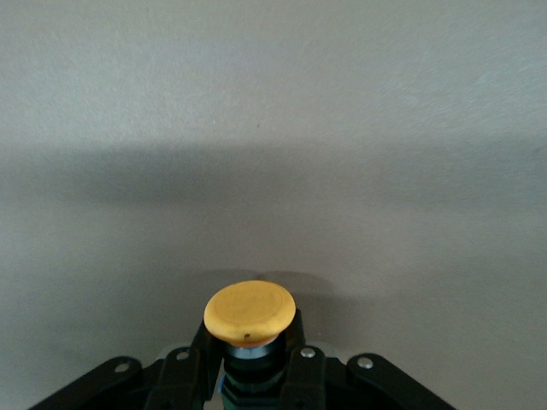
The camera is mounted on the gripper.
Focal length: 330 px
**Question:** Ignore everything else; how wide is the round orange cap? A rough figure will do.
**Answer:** ~4 cm

